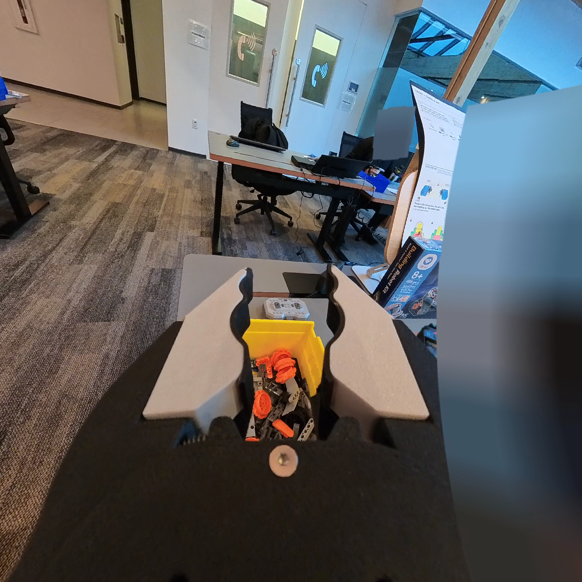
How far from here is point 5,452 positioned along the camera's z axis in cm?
79.5

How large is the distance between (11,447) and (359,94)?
542.5cm

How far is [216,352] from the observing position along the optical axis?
8.0 centimetres

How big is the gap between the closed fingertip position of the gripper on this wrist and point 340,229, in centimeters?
245.8

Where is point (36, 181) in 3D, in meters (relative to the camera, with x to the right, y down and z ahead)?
(-2.254, -0.968, 2.163)

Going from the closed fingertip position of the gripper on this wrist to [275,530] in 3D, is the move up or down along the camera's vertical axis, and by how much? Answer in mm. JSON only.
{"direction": "down", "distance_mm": 55}

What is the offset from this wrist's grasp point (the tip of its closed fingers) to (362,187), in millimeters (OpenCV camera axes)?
(532, -749, 1649)

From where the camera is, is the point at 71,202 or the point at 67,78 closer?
the point at 71,202

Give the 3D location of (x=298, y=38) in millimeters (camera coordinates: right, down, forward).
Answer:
(99, -3505, 3388)

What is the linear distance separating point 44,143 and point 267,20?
3.182m

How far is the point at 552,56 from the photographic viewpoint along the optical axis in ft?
12.767

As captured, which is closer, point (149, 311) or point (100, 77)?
point (149, 311)

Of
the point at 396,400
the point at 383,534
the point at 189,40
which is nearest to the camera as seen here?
the point at 383,534

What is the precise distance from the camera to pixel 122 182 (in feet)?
8.461

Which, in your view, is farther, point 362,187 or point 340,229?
point 340,229

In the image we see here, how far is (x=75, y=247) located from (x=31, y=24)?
20.035 feet

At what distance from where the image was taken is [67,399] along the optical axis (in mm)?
952

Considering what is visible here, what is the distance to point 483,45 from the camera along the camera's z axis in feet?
7.901

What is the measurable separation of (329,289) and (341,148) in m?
3.153

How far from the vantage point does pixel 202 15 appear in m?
3.059

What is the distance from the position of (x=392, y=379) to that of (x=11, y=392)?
4.689 ft

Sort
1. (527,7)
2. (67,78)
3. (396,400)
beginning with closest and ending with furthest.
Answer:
(396,400) < (527,7) < (67,78)

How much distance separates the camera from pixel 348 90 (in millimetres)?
3980

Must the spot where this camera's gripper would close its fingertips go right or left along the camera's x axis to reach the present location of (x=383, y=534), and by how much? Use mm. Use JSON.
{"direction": "right", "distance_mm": 16}

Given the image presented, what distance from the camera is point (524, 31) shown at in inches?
140.42

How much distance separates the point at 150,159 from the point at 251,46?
6.758 feet

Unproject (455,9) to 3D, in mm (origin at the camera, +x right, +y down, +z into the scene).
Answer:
(2123, -3640, 3158)
